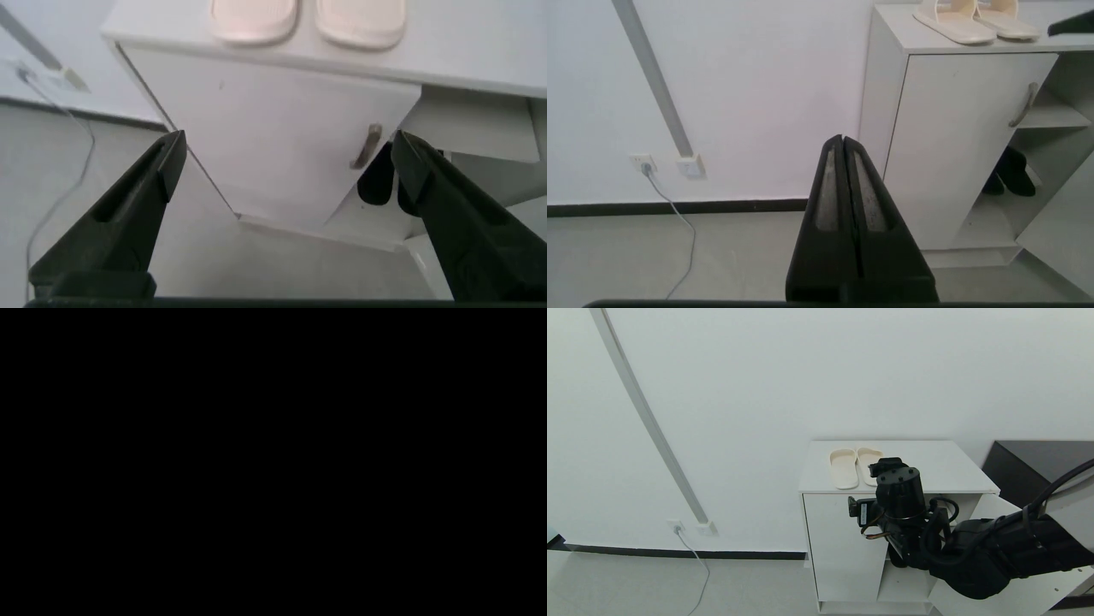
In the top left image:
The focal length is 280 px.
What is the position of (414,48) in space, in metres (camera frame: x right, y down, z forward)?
(0.123, -0.091, 0.240)

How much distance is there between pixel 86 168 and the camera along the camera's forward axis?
1090 millimetres

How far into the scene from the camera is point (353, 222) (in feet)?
2.648

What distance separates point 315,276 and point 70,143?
1087mm

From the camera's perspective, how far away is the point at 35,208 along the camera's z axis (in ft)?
3.429

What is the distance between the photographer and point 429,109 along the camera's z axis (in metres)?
0.477

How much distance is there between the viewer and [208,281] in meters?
0.908

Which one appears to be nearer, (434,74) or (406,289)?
(434,74)

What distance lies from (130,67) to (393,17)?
0.822 ft

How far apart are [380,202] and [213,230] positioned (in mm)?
591

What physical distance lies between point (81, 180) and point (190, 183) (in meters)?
0.439

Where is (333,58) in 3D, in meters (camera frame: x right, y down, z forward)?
(0.052, -0.080, 0.236)

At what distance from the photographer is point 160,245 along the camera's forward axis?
0.957m

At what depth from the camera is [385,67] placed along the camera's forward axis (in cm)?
23.1

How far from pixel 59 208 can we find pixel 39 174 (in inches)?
7.34

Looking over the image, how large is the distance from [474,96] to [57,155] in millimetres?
1382

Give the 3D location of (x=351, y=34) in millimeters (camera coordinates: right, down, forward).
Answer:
(67, -100, 233)

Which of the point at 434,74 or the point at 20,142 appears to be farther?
the point at 20,142

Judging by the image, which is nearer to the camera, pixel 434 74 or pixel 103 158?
pixel 434 74

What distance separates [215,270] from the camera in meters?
0.919

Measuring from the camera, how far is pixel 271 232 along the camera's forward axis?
958 millimetres
